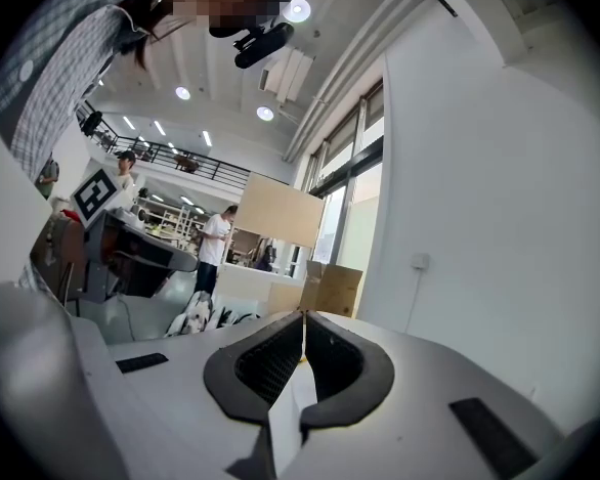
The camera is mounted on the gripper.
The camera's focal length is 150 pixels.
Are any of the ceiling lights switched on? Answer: Yes, several are lit.
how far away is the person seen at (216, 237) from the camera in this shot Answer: Approximately 186 cm
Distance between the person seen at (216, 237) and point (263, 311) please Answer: Approximately 110 cm
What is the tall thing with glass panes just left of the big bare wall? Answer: A window.
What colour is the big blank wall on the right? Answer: The wall on the right is white.
